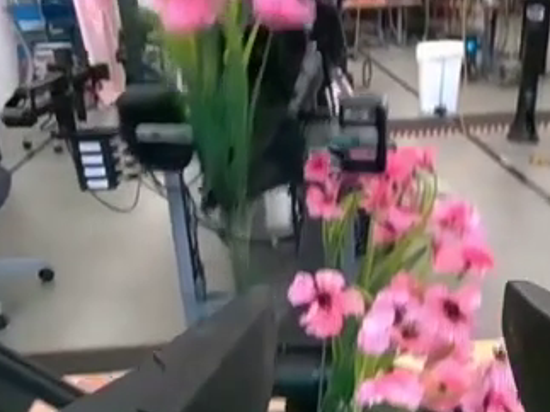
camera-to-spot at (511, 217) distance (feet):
10
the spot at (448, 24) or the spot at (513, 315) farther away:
spot at (448, 24)
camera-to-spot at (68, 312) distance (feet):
8
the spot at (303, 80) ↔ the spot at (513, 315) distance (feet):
1
